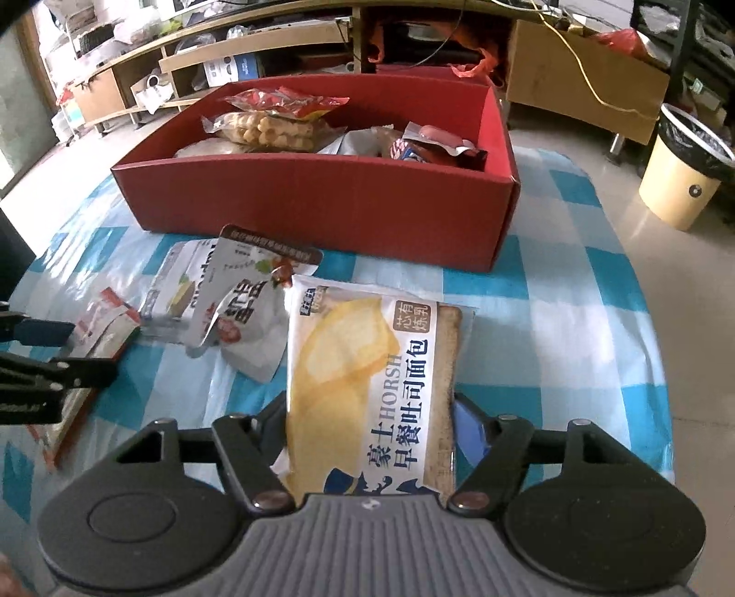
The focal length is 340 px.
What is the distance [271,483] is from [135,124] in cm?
176.4

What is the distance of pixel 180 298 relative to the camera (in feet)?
0.606

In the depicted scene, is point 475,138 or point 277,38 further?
point 277,38

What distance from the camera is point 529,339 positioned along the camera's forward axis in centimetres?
18.4

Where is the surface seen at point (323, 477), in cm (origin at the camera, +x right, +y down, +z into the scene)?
(-1.8, 6.0, 12.0)

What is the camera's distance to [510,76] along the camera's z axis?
646 mm

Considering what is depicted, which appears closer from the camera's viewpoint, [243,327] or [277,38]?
[243,327]

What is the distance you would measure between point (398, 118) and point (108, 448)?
14.28 inches

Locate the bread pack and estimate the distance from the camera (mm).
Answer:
(368, 381), 135 mm

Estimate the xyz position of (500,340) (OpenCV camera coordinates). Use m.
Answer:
(0.074, 0.012, 0.185)

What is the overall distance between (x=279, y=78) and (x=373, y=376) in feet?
1.053

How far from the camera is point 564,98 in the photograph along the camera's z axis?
2.068 feet

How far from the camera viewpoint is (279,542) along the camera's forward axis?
0.045 m

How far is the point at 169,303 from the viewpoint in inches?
7.21

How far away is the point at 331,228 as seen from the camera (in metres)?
0.203

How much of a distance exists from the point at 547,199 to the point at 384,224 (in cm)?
16.3

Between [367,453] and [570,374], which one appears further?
[570,374]

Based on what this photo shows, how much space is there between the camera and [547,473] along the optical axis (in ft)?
0.439
